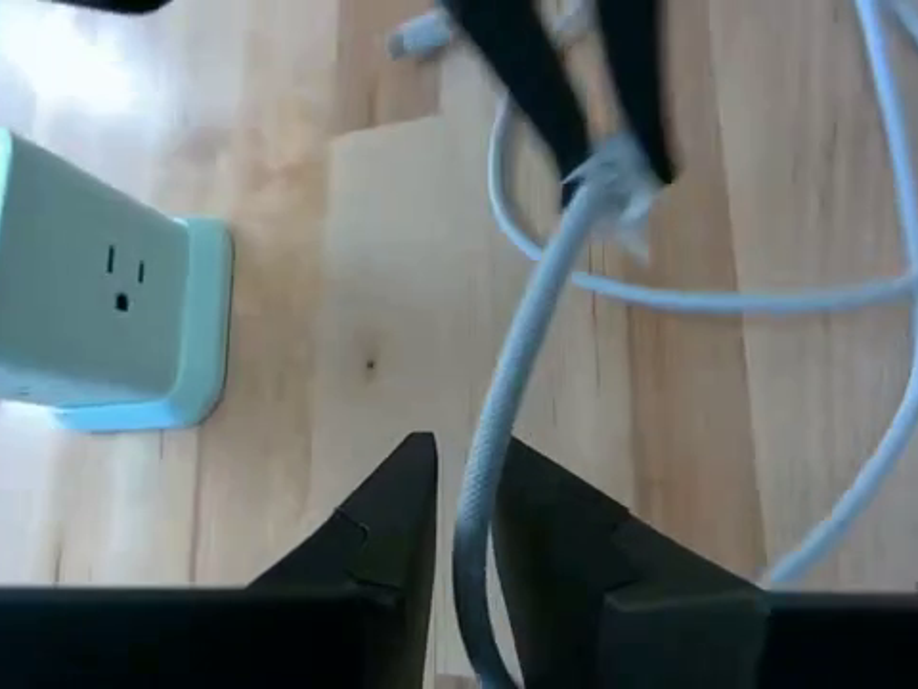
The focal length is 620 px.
Measured from the fingertips, the white cube power hub is 13 centimeters away.
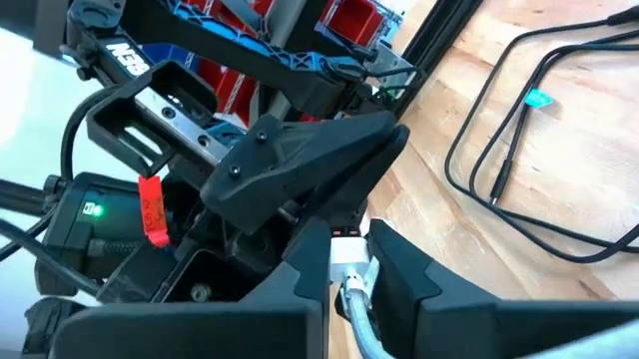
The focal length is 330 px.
Measured from the fingertips, the blue tag is 26 centimeters away.
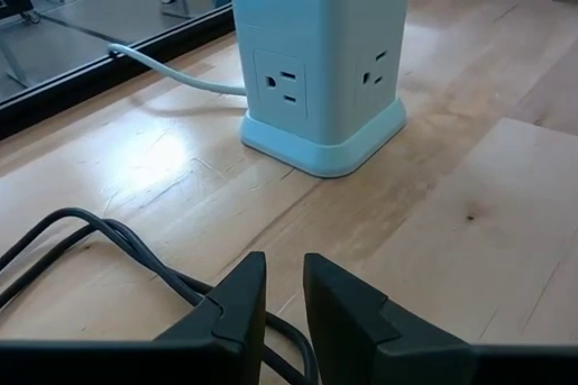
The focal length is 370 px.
Measured from the fingertips, the white cube power hub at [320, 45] is 10 centimeters away.
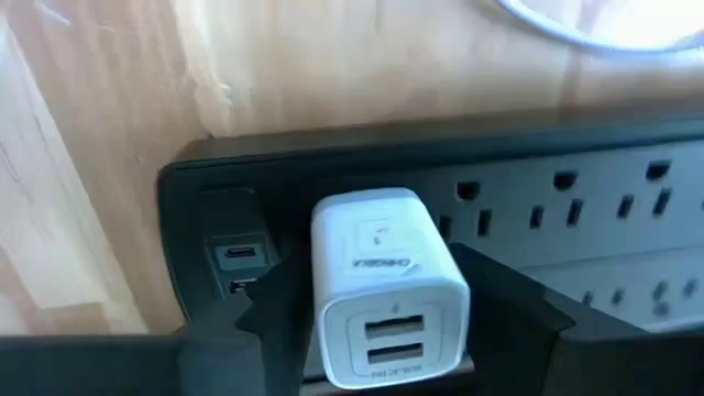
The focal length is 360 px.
Measured from the fingertips, the white USB plug is 4 centimeters away.
